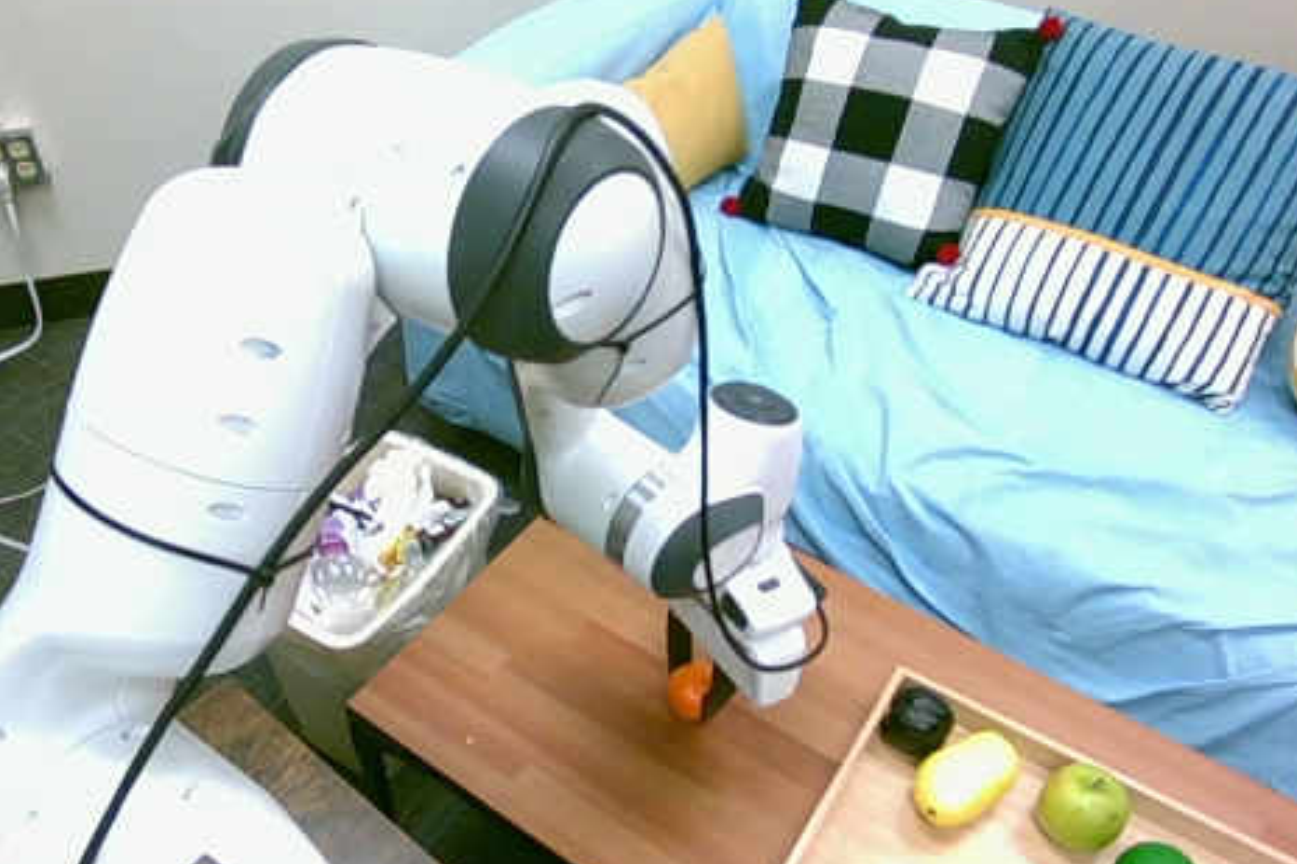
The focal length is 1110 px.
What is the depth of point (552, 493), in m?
0.85
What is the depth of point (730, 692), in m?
1.01
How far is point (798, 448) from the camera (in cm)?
84.5
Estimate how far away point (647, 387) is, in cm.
62.9
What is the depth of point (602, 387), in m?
0.64
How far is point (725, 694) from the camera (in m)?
1.01
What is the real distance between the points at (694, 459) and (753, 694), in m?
0.23
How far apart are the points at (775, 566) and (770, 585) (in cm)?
2.1
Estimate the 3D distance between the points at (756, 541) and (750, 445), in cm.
7.2
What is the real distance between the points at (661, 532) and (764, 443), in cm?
10.5
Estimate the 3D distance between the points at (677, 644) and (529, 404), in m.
0.36
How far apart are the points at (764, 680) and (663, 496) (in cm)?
20.6
